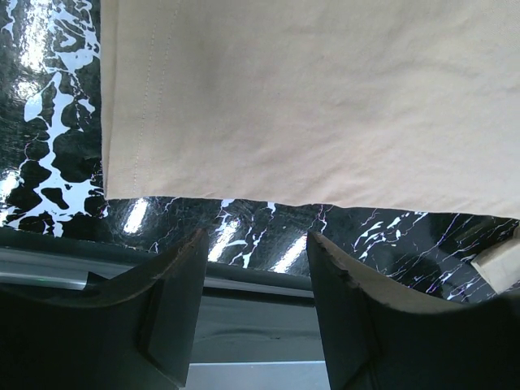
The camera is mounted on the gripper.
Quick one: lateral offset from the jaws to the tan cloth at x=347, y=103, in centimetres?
Right 5.2 cm
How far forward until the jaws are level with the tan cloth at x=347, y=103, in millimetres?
~82 mm
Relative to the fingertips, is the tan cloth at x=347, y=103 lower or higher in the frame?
Higher
